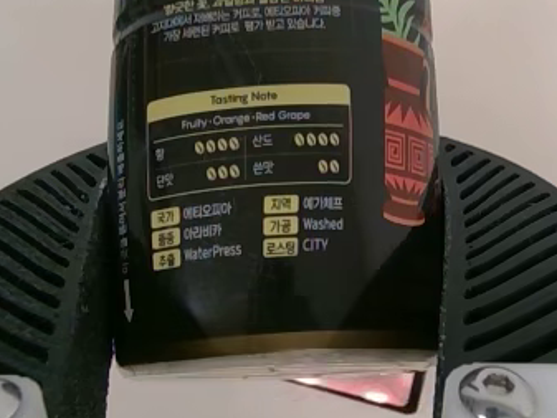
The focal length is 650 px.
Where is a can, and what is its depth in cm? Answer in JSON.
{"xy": [273, 109], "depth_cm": 9.8}
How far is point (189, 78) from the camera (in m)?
0.100
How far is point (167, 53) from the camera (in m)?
0.101
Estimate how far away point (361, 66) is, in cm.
10.1
